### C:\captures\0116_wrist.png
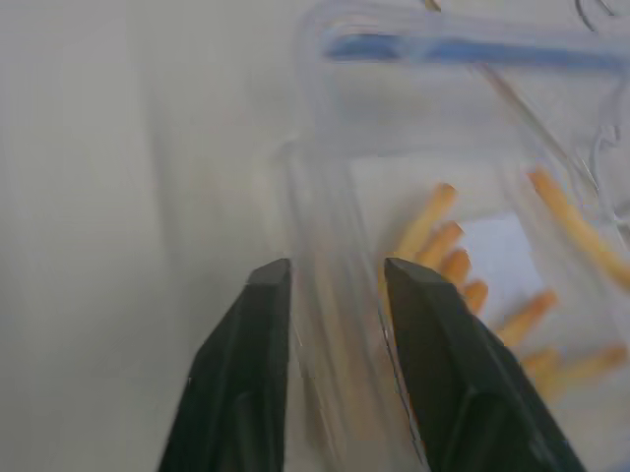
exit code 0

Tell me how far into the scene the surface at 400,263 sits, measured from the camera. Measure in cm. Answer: 10.5 cm.
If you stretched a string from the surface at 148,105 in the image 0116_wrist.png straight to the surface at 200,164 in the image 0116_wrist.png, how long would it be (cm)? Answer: 2.9 cm.
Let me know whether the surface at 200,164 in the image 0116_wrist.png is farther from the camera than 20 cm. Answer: No.
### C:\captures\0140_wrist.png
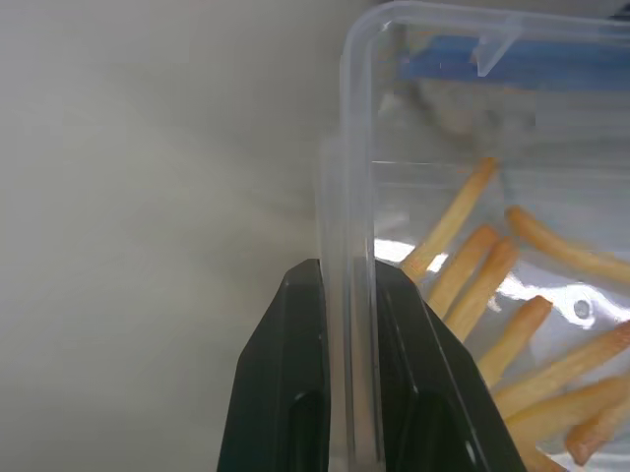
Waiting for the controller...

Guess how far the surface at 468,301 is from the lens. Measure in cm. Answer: 12.9 cm.
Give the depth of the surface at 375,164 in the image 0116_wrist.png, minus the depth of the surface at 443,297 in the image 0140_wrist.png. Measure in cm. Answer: 3.2 cm.
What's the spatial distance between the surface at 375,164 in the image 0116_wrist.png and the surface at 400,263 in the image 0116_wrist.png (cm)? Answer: 6.4 cm.
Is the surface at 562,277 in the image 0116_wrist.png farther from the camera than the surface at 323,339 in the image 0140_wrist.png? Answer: Yes.
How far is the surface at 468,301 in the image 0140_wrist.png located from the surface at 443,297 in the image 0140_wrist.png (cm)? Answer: 1.0 cm.
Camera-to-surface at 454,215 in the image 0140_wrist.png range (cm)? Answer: 13.7 cm.
